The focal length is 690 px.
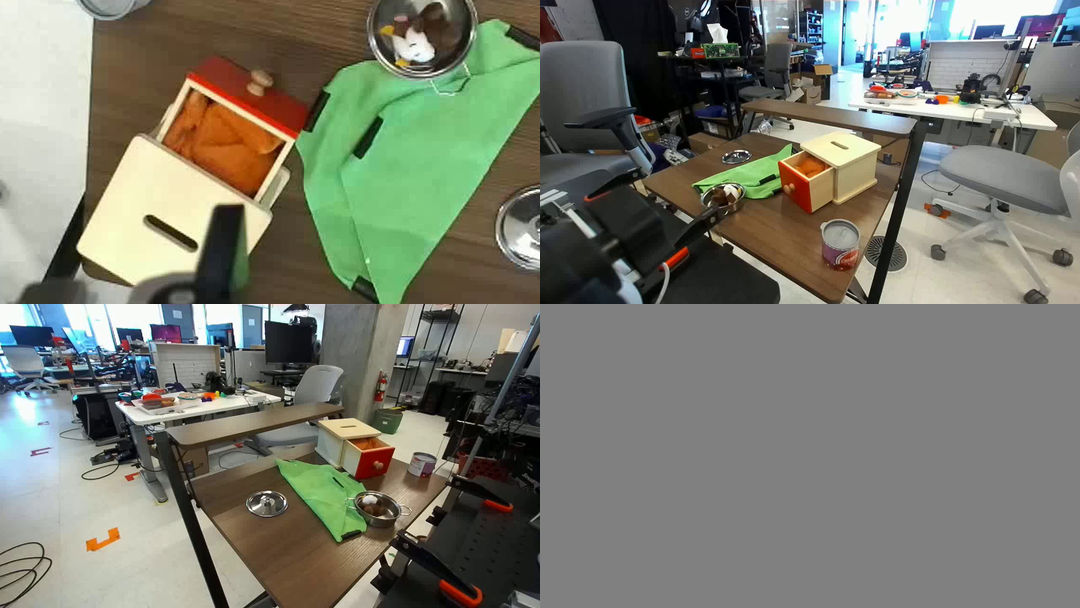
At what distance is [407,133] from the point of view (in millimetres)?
684

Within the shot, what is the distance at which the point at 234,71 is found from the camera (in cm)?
70.7

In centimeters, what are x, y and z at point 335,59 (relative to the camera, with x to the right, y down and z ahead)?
(6.7, -9.4, 69.4)

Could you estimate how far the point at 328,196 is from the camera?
729 millimetres

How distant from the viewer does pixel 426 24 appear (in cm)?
61.6

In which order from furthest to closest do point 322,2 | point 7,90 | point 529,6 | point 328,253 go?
point 7,90 > point 328,253 > point 322,2 > point 529,6

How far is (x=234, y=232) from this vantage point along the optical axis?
0.139 meters

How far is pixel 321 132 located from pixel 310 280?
7.25 inches

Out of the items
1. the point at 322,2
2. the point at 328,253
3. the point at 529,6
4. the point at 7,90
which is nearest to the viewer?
the point at 529,6

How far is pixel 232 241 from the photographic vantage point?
13.5cm

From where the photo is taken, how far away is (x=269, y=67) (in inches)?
28.14

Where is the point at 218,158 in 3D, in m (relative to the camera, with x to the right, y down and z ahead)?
(-0.050, 0.007, 0.693)

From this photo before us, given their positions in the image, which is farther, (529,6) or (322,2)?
(322,2)

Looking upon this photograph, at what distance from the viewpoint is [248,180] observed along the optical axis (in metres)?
0.692

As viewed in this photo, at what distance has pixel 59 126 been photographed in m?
1.673

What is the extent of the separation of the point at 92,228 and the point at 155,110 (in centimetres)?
14.6

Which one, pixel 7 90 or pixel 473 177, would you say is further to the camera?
pixel 7 90

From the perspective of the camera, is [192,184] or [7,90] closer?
[192,184]

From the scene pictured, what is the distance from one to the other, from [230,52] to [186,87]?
0.297 feet

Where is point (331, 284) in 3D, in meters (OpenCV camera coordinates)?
(0.070, 0.150, 0.778)

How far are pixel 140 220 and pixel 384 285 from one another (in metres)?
0.269

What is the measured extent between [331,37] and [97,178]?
32.7 centimetres

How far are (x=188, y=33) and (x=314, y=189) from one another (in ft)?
0.688
